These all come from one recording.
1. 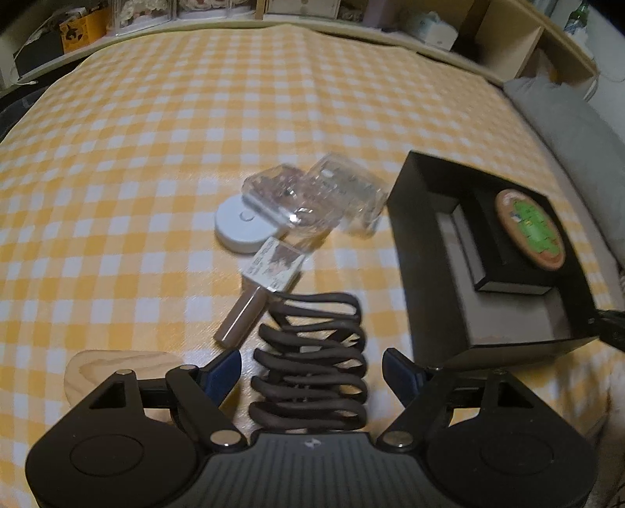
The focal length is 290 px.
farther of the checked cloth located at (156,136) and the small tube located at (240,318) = checked cloth
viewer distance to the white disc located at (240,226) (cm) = 21.7
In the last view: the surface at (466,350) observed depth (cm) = 15.0
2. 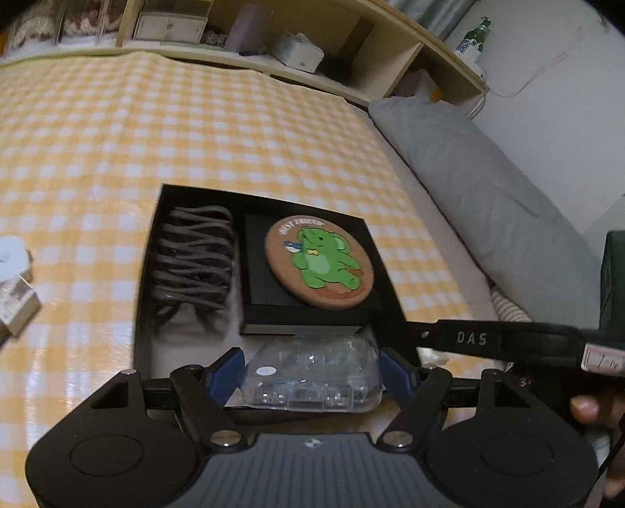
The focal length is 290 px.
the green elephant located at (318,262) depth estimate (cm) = 23.7
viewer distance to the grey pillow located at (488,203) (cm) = 49.4
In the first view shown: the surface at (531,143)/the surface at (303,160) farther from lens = surface at (531,143)
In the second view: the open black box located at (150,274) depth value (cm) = 17.7
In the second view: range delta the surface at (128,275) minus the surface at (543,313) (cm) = -18.2
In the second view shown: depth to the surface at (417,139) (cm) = 58.2
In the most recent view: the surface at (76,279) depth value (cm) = 18.9
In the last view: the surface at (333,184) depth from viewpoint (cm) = 42.1
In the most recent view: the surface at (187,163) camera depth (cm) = 31.4
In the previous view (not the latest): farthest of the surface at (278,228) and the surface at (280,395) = surface at (278,228)
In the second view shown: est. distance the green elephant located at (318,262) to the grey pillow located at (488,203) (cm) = 46.1
